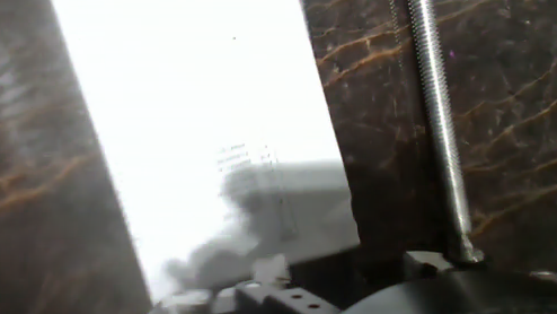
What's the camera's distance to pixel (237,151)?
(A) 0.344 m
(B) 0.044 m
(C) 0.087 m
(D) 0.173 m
(A)
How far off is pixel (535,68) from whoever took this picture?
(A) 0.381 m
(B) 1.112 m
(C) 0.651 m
(A)
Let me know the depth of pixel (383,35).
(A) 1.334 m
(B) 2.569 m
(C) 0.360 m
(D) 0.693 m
(C)
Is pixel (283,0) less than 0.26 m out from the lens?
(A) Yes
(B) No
(B)
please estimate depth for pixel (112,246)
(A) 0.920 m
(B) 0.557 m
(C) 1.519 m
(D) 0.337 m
(D)
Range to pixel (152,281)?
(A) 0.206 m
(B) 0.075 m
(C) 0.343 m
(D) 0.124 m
(C)
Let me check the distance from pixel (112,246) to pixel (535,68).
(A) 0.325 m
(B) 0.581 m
(A)
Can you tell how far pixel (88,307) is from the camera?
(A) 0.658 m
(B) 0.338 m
(B)
